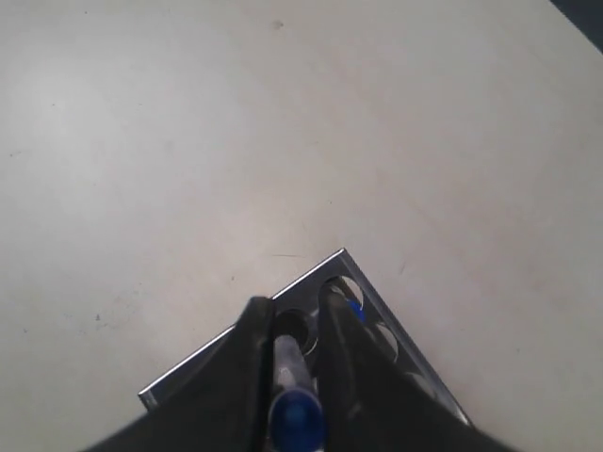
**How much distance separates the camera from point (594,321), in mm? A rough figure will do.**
Approx. 301mm

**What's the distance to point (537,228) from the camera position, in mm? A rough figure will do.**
Approx. 316mm

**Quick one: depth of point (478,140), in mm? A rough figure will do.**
Approx. 332mm

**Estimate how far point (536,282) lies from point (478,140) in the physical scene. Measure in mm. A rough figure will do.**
Approx. 104mm

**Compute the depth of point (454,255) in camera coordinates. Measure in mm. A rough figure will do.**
Approx. 308mm

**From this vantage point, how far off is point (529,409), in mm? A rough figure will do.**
Approx. 284mm

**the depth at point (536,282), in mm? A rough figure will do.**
Approx. 306mm

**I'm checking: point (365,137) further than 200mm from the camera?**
Yes

